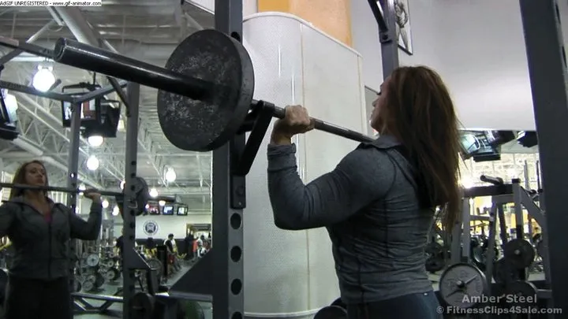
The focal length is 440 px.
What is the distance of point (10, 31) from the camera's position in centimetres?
541

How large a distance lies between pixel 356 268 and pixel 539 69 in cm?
108

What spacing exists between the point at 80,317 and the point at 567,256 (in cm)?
449

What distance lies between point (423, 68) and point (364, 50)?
236 cm

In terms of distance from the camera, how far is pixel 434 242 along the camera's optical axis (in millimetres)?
6617

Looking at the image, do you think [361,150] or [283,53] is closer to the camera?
[361,150]

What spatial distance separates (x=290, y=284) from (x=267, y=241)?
0.76 feet

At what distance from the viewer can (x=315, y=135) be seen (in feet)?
7.59

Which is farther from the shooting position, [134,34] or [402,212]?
[134,34]

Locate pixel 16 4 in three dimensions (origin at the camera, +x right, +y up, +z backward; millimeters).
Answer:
(-2443, 1422, -4070)

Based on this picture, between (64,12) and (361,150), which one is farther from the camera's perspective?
(64,12)

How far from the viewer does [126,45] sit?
18.5 feet

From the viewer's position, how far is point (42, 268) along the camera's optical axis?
2068 millimetres

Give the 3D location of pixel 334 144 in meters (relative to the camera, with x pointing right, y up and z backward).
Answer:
(0.28, 0.08, -2.43)

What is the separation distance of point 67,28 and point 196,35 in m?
5.36

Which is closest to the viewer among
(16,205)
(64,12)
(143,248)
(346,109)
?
(16,205)

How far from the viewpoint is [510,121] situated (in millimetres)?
4008

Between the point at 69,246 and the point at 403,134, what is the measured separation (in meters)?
2.35

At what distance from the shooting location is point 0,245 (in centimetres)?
581

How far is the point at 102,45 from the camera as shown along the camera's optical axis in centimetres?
532

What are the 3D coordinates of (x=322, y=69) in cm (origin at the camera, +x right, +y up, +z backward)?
(21, 49, -244)

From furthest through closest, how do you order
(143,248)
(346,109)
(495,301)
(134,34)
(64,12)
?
(143,248) → (134,34) → (64,12) → (495,301) → (346,109)

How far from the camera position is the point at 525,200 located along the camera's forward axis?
3.63 meters
